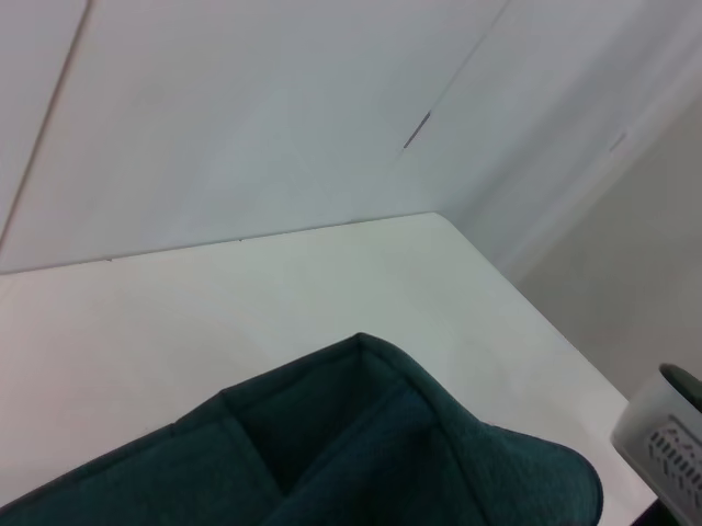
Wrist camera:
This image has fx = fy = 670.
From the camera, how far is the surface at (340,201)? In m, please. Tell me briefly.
Somewhere near 0.68 m.
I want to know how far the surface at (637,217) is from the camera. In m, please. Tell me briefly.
Estimated at 1.65 m.
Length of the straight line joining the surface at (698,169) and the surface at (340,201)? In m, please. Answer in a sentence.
That's roughly 1.22 m.
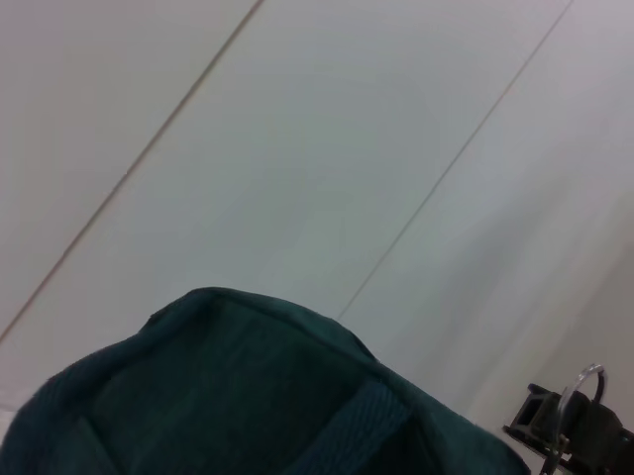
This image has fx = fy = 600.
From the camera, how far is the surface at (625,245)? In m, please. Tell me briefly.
Somewhere near 1.70 m.
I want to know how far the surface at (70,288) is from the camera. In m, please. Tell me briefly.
Estimated at 0.45 m.
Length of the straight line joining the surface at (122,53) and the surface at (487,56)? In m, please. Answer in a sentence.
That's roughly 0.45 m.
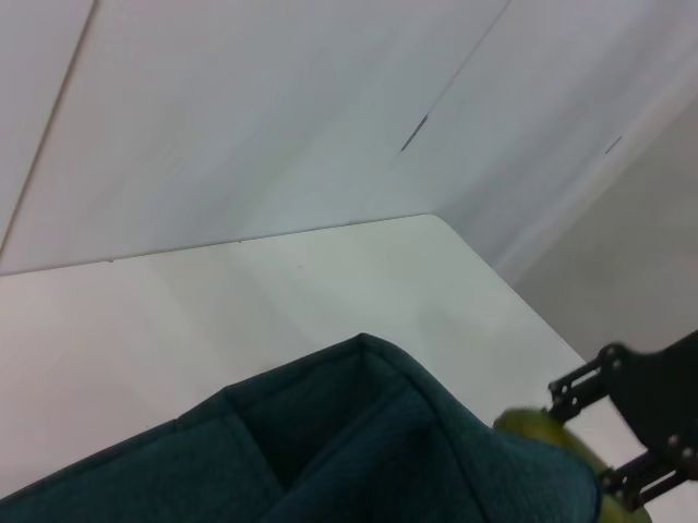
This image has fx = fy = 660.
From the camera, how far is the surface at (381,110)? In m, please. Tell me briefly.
Somewhere near 0.59 m.
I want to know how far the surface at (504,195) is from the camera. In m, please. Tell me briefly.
Estimated at 1.06 m.
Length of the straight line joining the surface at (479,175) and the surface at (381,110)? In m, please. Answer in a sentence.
That's roughly 0.36 m.
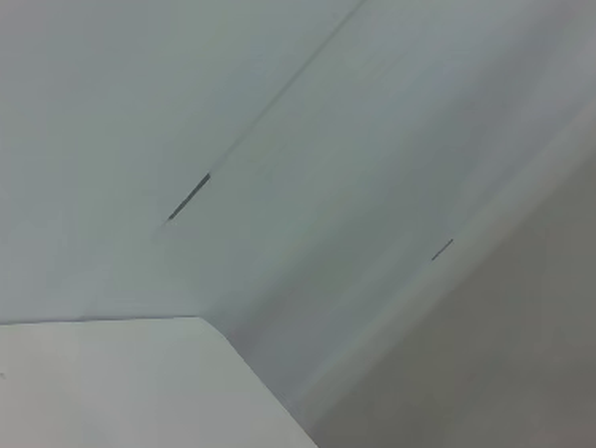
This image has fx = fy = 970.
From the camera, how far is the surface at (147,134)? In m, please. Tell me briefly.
Somewhere near 0.57 m.
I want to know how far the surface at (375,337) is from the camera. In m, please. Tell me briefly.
Estimated at 1.59 m.
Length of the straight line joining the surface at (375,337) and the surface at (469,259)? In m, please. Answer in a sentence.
That's roughly 0.22 m.
